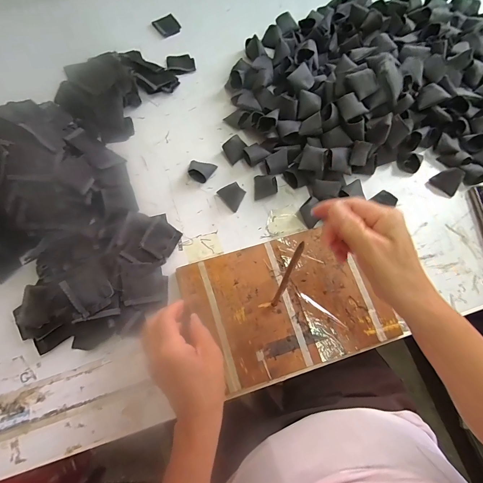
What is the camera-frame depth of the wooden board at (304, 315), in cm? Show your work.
Edges: (225, 378), (396, 316)
Actual span across the view ≈ 25.5 cm
Span in the image = √((396 - 225)² + (378 - 316)²) = 182 px
Focal length ≈ 290 px
Depth = focal length · actual span / span in the image = 290 · 25.5 / 182 = 40.6 cm
